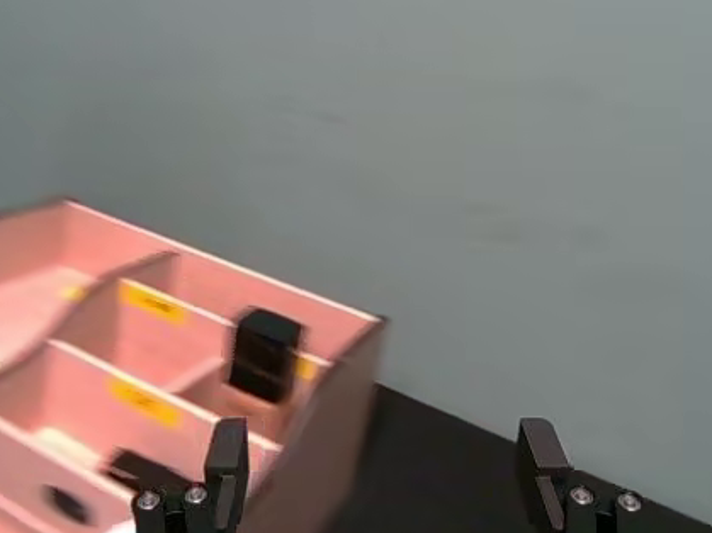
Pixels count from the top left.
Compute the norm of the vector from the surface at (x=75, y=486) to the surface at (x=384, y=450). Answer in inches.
10.1 in
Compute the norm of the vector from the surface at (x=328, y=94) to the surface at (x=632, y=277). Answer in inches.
11.4 in
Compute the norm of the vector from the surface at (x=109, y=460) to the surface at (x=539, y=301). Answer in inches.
13.5 in
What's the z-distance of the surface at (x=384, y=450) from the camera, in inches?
20.8 in
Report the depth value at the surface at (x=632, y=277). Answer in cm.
50.8 cm
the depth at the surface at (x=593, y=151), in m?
0.494 m
